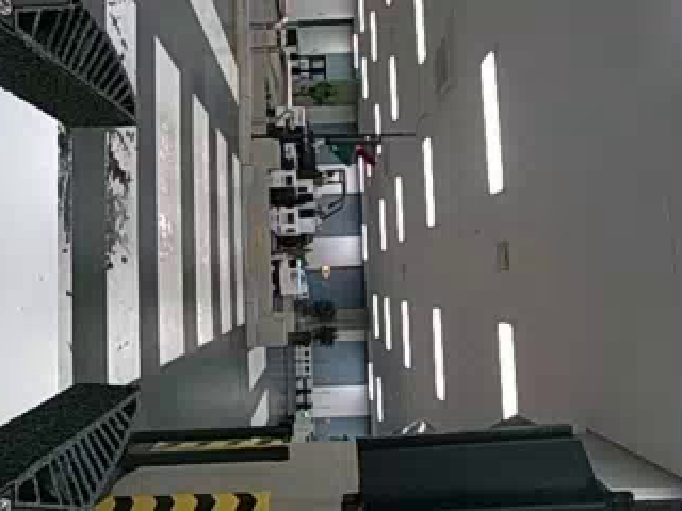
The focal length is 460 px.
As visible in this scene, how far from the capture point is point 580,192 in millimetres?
2936

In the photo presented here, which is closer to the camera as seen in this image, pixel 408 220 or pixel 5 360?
pixel 5 360

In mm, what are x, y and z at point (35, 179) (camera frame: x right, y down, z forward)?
(-348, -86, 501)

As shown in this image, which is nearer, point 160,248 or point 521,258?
point 160,248

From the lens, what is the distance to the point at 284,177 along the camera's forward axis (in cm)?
922.7

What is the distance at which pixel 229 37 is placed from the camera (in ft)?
19.305

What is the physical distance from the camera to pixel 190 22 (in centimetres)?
398.0

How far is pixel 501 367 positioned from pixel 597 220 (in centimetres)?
188.9

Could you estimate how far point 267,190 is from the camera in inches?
305.88

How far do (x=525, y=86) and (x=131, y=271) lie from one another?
3132 millimetres

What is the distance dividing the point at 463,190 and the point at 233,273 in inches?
112.42

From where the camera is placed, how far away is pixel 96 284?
2128 mm

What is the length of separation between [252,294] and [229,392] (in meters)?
1.822

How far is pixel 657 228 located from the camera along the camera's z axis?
7.591 feet

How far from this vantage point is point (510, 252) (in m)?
4.021

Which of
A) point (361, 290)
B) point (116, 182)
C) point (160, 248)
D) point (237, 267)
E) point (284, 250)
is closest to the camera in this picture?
point (116, 182)

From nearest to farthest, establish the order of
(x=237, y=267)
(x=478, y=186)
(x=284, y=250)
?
(x=478, y=186), (x=237, y=267), (x=284, y=250)

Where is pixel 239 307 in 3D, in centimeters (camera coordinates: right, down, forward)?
(-133.2, 68.3, 599.6)

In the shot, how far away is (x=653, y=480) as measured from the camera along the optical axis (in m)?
2.214

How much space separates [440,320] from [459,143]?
7.873 ft

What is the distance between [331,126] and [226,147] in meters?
6.280

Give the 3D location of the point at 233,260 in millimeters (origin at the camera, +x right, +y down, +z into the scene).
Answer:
(-1334, 65, 5645)

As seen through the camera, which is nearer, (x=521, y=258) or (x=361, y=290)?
(x=521, y=258)
